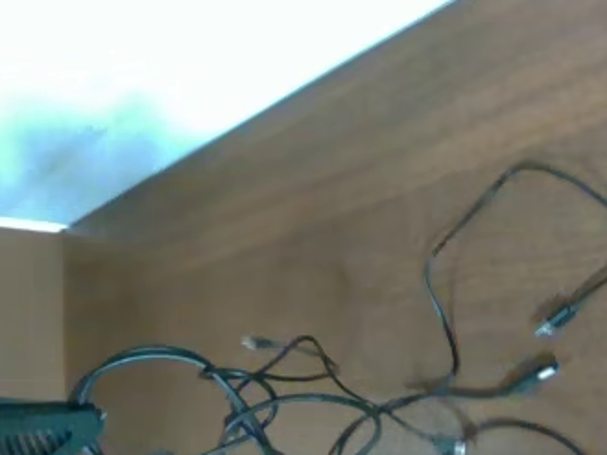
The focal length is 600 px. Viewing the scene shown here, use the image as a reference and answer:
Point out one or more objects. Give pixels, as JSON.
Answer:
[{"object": "cables", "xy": [351, 422]}]

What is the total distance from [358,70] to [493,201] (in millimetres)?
206

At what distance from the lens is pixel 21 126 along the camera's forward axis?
2.254 feet

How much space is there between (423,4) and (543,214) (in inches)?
8.50

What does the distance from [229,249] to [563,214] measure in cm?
39.8

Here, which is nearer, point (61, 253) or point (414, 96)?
point (414, 96)

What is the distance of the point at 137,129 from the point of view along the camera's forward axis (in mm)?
723

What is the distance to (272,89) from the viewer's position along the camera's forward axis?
2.141 feet

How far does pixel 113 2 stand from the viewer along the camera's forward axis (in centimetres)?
48.9

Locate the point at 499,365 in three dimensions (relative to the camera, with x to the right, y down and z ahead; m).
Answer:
(0.148, 0.105, 0.447)

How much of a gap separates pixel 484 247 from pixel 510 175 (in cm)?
5.9

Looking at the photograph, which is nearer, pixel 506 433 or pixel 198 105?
pixel 506 433

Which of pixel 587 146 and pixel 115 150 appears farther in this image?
pixel 115 150

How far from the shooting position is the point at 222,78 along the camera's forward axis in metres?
0.622

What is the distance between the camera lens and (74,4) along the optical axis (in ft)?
1.602

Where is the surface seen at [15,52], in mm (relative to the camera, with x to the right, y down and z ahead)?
(-257, -156, 545)

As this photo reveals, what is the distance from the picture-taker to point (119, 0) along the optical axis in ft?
1.600

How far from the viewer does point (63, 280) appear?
1063mm
